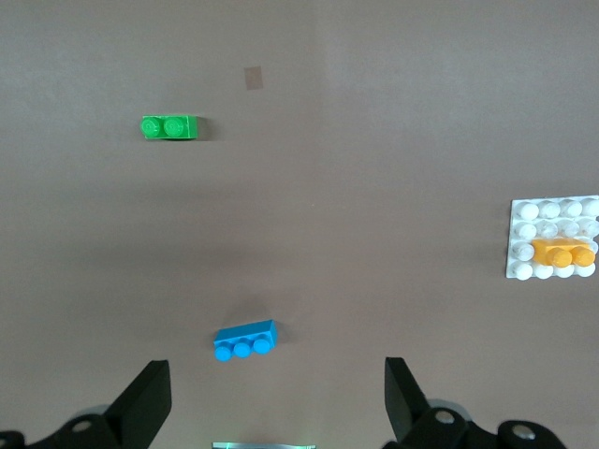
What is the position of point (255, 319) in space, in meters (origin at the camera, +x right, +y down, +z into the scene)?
(-0.079, 0.152, 0.606)

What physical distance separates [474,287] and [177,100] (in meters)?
0.543

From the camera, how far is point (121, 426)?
117mm

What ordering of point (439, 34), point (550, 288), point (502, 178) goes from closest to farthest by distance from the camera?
point (439, 34), point (502, 178), point (550, 288)

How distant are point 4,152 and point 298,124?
1.463ft

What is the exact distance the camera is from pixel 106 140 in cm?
53.7

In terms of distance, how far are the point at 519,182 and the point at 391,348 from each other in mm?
333

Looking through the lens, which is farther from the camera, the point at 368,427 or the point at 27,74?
the point at 368,427

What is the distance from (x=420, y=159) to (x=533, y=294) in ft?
0.969

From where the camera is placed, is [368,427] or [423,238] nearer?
[423,238]

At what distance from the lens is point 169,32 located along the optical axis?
1.632ft

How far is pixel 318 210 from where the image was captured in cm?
55.9

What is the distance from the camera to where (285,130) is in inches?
20.84

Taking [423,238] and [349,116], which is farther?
[423,238]

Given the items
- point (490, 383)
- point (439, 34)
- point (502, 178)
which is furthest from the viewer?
point (490, 383)

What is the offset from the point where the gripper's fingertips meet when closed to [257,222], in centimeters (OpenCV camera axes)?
(-5.9, -7.2, 40.1)

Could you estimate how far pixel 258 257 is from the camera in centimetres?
57.9

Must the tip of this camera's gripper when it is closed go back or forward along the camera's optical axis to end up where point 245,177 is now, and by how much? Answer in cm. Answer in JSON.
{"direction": "forward", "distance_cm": 38.3}

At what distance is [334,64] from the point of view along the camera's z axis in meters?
0.505

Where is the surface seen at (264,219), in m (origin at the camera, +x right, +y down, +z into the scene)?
(-0.059, -0.014, 0.564)

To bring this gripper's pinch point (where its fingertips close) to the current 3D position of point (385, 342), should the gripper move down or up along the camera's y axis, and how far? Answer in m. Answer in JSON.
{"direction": "down", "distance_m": 0.132}

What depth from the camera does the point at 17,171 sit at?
0.551 meters

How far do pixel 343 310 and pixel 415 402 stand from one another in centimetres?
48.7

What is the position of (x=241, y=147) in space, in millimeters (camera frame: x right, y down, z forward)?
(-91, -120, 537)

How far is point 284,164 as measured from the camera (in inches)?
21.32

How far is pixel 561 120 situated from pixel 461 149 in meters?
0.144

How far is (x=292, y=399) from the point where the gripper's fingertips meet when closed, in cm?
54.2
